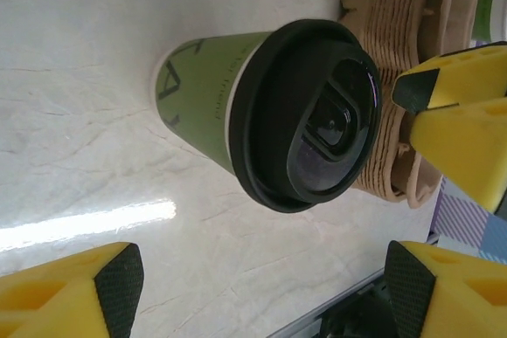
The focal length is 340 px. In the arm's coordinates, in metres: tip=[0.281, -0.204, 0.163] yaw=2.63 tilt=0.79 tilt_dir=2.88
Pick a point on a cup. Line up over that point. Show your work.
Cup: pixel (280, 104)
Going straight down, the gripper lands at: (80, 143)
Error right in the image ≈ 0.038 m
Error up in the image ≈ 0.033 m
Image right, in the arm's axes = (cos(yaw), sin(yaw)) = (cos(2.63), sin(2.63)) = (-0.872, 0.490)
Image up, in the arm's axes = (-sin(yaw), cos(yaw)) = (-0.490, -0.872)
Move = error right × image right + error up × image up = 0.038 × (-0.872, 0.490) + 0.033 × (-0.490, -0.872) = (-0.049, -0.010) m
Target = tip + move = (0.281, -0.204) + (-0.049, -0.010) = (0.232, -0.214) m
Distance to move = √((-0.049)² + (-0.010)²) = 0.050 m
Lined up to begin with (within 0.02 m)? 0.050 ≥ 0.02, so no
